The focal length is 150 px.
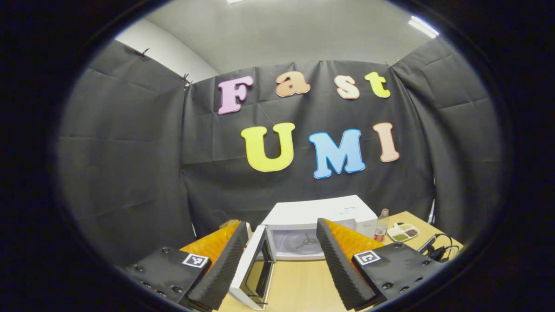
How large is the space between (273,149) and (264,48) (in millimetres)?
2165

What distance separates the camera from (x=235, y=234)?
11.0cm

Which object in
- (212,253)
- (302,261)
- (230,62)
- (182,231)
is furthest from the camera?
(230,62)

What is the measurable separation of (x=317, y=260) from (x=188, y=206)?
35.95 inches

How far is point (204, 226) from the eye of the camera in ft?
2.944

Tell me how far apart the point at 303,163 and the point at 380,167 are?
551mm

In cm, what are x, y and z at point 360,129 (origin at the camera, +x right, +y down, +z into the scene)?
(57.1, -21.0, 89.6)

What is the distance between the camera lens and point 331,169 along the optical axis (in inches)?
35.04

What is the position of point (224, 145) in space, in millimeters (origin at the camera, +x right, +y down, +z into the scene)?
(-356, -78, 958)

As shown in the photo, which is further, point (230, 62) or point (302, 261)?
point (230, 62)

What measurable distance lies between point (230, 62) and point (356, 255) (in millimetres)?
3040

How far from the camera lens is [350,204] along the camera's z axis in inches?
22.05

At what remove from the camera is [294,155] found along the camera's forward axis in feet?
3.001

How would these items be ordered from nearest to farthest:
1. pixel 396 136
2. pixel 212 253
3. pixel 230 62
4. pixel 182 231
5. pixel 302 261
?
pixel 212 253 < pixel 302 261 < pixel 182 231 < pixel 396 136 < pixel 230 62

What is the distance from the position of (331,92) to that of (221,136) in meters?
0.877

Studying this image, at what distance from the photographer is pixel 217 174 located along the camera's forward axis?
3.044 feet

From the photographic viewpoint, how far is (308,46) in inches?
66.01

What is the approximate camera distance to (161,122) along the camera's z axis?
0.777 meters

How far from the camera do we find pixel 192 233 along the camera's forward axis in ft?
2.659

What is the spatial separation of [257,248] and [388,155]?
3.369 ft

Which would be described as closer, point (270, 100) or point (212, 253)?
point (212, 253)

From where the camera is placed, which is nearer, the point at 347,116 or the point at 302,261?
the point at 302,261

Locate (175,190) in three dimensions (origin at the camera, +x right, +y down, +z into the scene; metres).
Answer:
(-0.680, 0.264, 0.796)
